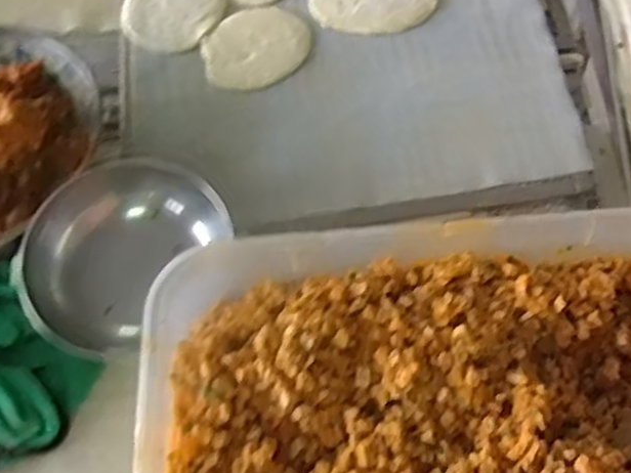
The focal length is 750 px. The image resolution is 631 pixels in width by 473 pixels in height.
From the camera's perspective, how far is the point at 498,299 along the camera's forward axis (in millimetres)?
493

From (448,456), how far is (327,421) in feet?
0.255

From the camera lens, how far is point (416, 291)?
1.635 ft

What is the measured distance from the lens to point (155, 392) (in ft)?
1.574

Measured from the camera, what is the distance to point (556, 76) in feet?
2.193

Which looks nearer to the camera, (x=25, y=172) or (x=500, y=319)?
(x=500, y=319)

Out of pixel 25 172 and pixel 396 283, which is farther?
pixel 25 172

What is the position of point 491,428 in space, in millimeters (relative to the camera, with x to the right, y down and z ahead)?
(111, 121, 466)

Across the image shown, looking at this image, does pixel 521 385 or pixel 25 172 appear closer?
pixel 521 385

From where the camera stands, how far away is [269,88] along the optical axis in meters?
0.693

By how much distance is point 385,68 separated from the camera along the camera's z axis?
2.270 ft

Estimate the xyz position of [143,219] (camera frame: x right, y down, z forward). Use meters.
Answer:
(-0.127, -0.014, 0.602)

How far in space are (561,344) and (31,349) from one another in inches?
14.96

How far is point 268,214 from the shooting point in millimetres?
648

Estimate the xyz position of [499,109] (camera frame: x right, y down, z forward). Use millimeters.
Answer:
(169, -118, 667)

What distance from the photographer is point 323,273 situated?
51.6 cm

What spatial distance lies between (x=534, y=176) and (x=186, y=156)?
30.2cm

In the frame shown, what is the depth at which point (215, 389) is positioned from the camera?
46.8 centimetres

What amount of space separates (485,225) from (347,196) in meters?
0.174

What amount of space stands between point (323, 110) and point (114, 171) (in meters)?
0.196

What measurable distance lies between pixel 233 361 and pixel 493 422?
166mm
